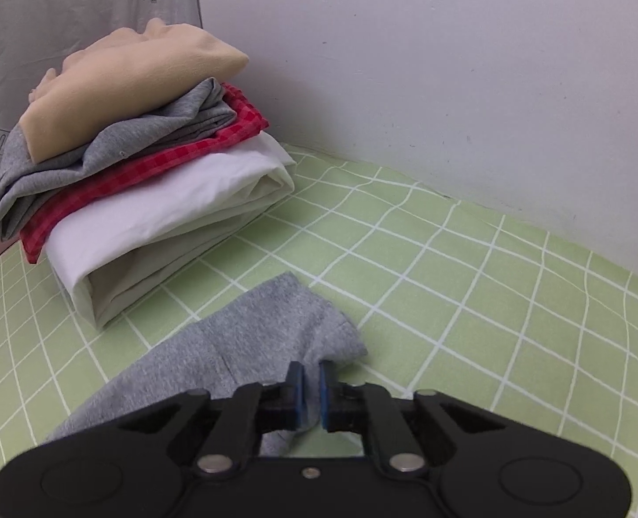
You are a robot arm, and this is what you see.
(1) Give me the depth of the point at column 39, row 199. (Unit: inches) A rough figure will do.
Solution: 7 inches.
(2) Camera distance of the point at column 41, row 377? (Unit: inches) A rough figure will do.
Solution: 7 inches.
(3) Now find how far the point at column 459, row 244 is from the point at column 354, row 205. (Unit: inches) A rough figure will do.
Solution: 4 inches.
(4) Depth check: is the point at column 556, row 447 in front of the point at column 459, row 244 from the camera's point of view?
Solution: Yep.
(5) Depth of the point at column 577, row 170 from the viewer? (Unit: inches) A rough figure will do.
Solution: 8 inches.
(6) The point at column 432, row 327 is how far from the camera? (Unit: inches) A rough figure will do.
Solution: 7 inches.
